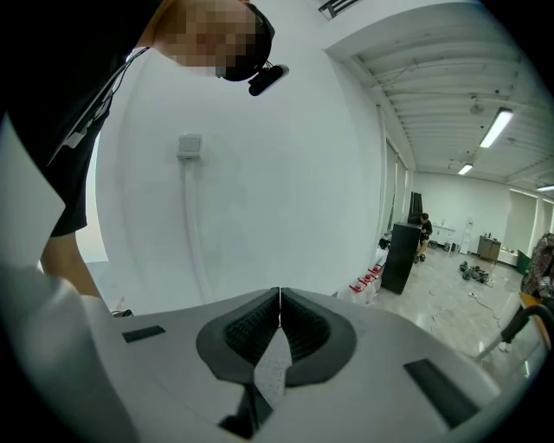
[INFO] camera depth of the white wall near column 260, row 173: 56 cm.
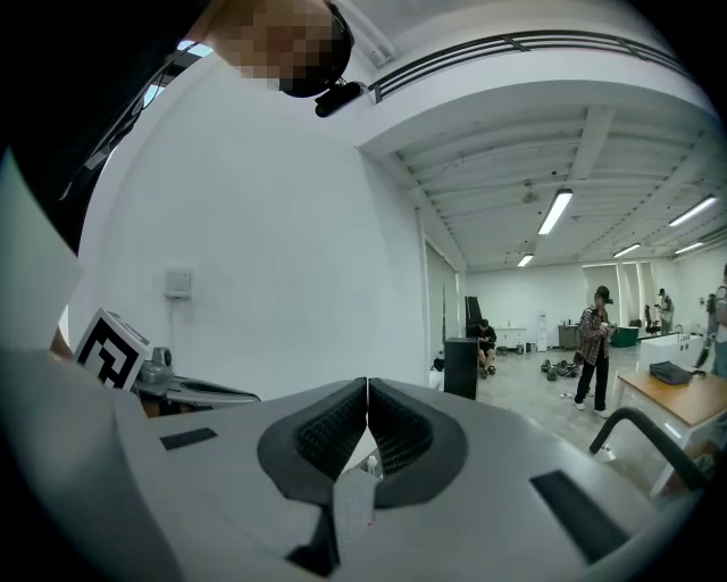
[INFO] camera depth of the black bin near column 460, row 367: 183 cm.
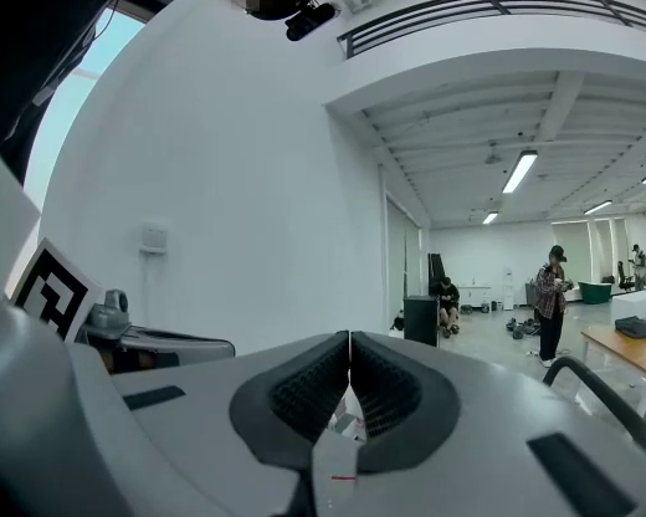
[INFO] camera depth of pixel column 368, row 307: 170 cm.
